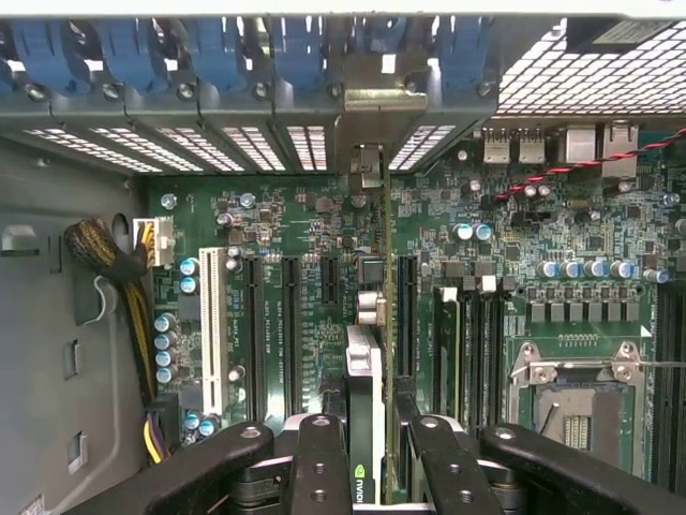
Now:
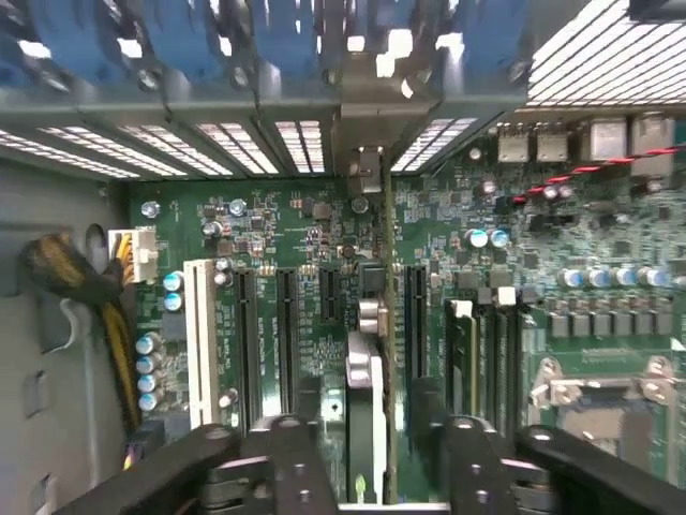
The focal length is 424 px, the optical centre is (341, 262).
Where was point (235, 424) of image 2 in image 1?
[242, 398]
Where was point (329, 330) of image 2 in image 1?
[329, 313]
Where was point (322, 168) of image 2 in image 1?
[324, 166]
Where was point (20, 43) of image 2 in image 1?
[87, 61]
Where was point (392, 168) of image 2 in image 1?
[389, 167]
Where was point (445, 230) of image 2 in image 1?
[435, 224]
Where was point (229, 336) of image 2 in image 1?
[238, 317]
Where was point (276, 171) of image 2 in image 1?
[283, 168]
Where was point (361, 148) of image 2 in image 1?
[362, 145]
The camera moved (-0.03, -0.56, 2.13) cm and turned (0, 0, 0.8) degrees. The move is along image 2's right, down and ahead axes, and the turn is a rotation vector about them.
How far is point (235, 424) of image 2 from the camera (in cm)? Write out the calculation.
Same point in image 1: (242, 398)
Lens distortion: small
Corrected for the turn = (242, 398) rotated by (0, 0, -0.8) degrees = (244, 399)
Shift in y = 399 - 424 = -25 px
Pixels from centre = 399 - 262 = 137 px
Depth = (focal length × move down - pixels from centre × move ahead) / shift = (424 × (-0.56) - 137 × 2.13) / (-25) = (-237.44 - 291.81) / (-25) = -529.25 / (-25) = 21.2 cm
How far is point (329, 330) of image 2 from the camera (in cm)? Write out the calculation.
Same point in image 1: (329, 313)
Lens distortion: small
Corrected for the turn = (329, 313) rotated by (0, 0, -0.8) degrees = (330, 313)
Shift in y = 313 - 330 = -17 px
Pixels from centre = 313 - 262 = 51 px
Depth = (focal length × move down - pixels from centre × move ahead) / shift = (424 × (-0.56) - 51 × 2.13) / (-17) = (-237.44 - 108.63) / (-17) = -346.07 / (-17) = 20.4 cm
